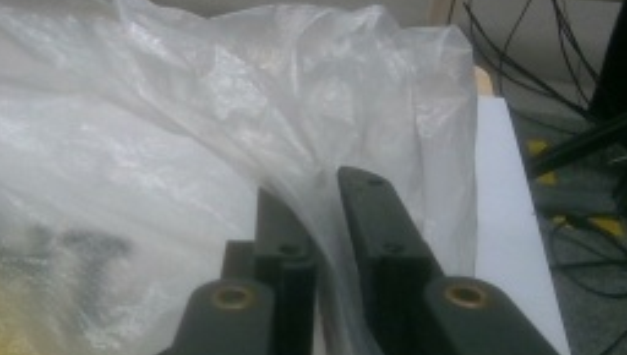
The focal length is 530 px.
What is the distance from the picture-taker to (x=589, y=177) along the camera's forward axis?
140.5 centimetres

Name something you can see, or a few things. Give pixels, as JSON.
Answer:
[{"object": "plastic bag", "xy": [123, 150]}]

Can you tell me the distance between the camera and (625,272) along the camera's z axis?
1180 millimetres

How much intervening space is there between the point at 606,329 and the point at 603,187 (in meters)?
0.438

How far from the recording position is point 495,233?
0.303m

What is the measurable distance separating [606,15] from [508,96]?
335 mm

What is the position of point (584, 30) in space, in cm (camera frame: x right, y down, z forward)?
(75.3, -41.1, 154.1)

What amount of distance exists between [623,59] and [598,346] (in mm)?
639

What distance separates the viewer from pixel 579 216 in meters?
1.296

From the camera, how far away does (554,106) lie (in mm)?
1671

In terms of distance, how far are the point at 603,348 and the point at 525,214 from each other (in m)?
0.888

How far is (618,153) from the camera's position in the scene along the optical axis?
140.1 cm

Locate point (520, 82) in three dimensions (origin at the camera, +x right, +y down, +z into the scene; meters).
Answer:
(0.648, -0.301, 1.727)

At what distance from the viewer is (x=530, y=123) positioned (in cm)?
160.1

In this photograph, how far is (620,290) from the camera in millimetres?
1146
